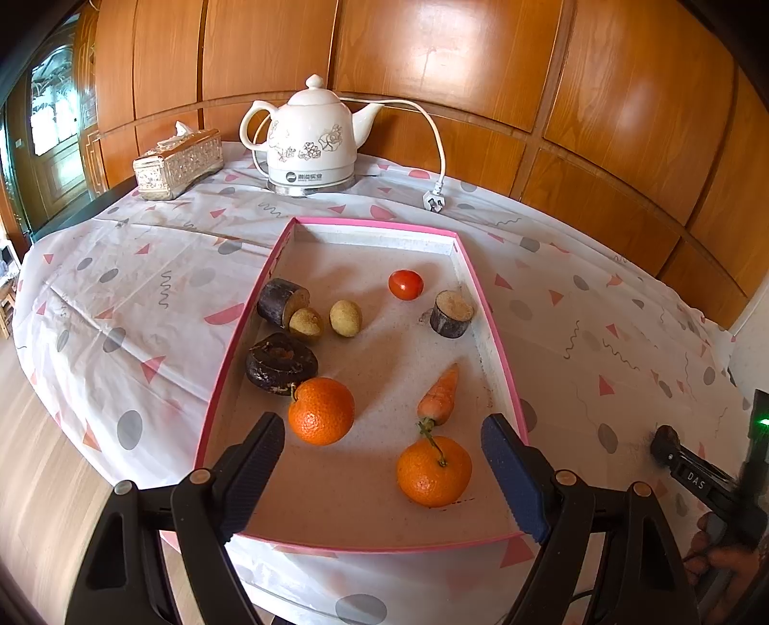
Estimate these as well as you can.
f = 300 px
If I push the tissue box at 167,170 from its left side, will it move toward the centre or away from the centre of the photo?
Toward the centre
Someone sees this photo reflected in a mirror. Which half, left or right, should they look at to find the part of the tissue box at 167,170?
Right
